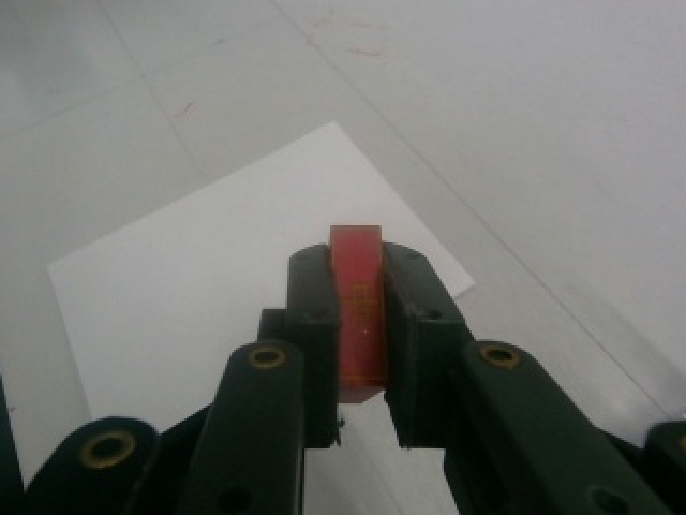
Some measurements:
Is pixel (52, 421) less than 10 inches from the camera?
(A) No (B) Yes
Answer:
B
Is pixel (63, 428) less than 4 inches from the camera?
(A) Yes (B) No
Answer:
B
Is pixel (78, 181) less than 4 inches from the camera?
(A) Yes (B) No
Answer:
B
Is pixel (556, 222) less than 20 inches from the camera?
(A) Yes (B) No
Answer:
A
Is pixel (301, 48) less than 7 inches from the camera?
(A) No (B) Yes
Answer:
A
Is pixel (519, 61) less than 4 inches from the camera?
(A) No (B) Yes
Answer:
A
